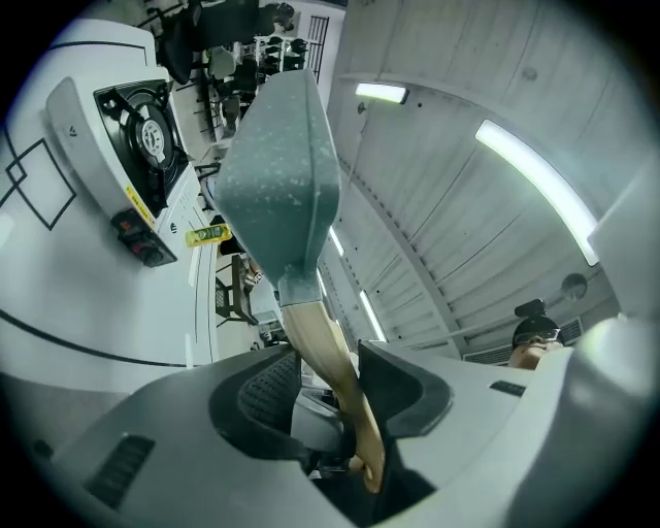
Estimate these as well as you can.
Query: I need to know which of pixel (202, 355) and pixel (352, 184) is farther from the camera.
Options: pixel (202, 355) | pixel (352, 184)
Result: pixel (352, 184)
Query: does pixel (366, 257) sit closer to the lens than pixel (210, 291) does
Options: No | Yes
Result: No
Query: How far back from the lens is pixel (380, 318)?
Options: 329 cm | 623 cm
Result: 329 cm
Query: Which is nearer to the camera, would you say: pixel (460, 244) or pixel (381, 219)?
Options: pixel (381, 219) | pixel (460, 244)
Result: pixel (460, 244)
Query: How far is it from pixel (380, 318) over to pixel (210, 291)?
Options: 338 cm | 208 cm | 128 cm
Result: 338 cm
